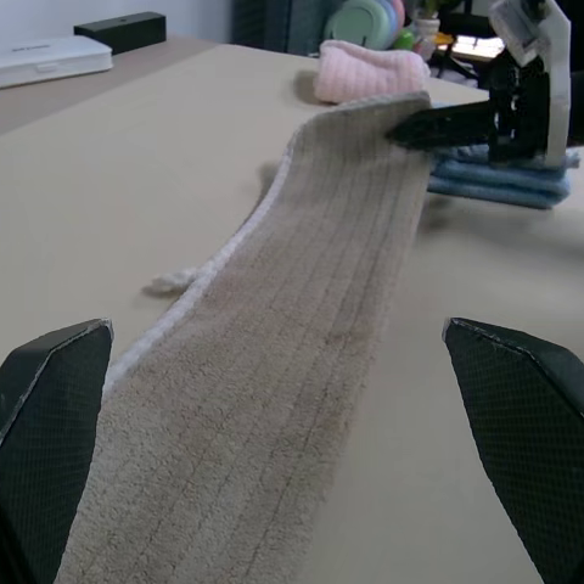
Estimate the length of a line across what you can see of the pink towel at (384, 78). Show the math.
True span ≈ 12.6 cm
Edges: (319, 69), (425, 85)
Span in pixels = √((425 − 319)² + (85 − 69)²) = 107 px
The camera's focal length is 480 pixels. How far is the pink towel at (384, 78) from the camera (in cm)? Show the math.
Distance from the camera = focal length × true span ÷ span in pixels = 480 × 12.6 ÷ 107 = 56.5 cm
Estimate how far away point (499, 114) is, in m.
0.314
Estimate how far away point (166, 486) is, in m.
0.173
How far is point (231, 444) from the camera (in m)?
0.189
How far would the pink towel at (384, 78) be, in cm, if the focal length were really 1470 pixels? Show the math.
Distance from the camera = focal length × true span ÷ span in pixels = 1470 × 12.6 ÷ 107 = 173.1 cm
